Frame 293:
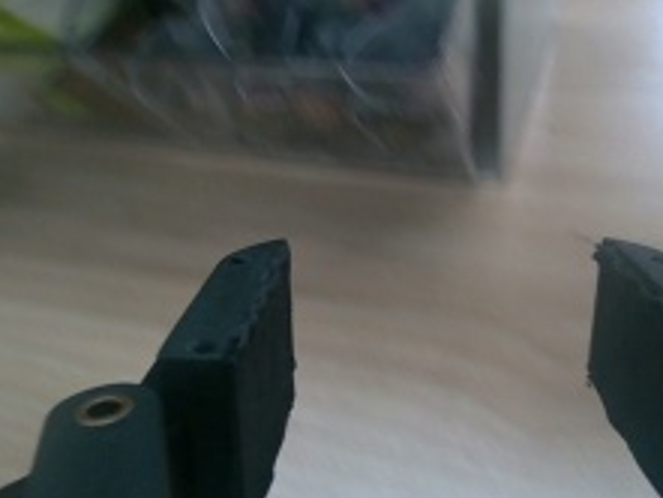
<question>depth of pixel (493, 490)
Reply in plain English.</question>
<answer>Seen from the camera, pixel (493, 490) lies at a depth of 164 mm.</answer>
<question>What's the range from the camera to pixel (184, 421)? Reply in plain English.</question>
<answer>The z-distance from the camera to pixel (184, 421) is 74 mm.</answer>
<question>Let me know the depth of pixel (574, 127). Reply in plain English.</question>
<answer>Seen from the camera, pixel (574, 127) lies at a depth of 255 mm.</answer>
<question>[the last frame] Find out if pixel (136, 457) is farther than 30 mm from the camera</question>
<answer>Yes</answer>
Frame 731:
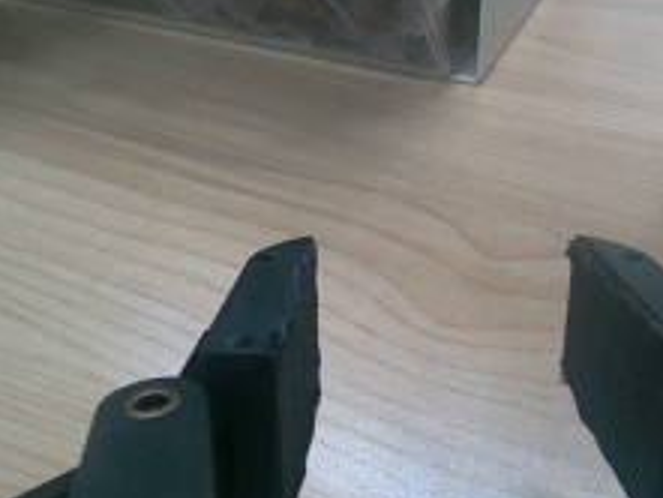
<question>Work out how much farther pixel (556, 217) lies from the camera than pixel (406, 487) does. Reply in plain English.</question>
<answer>Pixel (556, 217) sits deeper in the scene than pixel (406, 487), by 42 mm.</answer>
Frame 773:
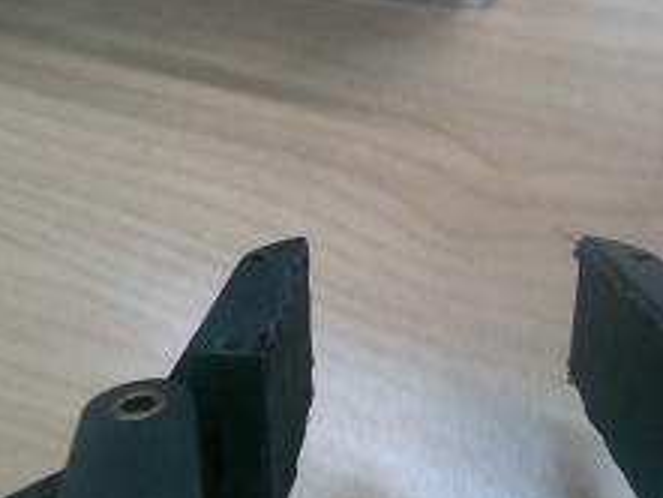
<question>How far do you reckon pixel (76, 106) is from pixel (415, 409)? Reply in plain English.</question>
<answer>In the real scene, pixel (76, 106) and pixel (415, 409) are separated by 160 mm, point to point.</answer>
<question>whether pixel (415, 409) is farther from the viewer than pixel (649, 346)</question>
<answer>Yes</answer>
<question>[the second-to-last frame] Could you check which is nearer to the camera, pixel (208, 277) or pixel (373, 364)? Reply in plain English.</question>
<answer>In the depth comparison of pixel (208, 277) and pixel (373, 364), the closer one is pixel (373, 364).</answer>
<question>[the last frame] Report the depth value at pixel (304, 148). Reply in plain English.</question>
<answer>Pixel (304, 148) is at a depth of 189 mm.</answer>
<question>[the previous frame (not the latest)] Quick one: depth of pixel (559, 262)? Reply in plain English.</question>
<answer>The depth at pixel (559, 262) is 169 mm.</answer>
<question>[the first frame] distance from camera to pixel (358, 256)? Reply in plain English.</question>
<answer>Relative to the camera, pixel (358, 256) sits at a depth of 231 mm.</answer>
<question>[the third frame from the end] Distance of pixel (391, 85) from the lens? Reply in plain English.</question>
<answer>By my estimate, pixel (391, 85) is 192 mm from the camera.</answer>
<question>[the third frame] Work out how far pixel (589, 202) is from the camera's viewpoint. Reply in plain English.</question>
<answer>By my estimate, pixel (589, 202) is 156 mm from the camera.</answer>
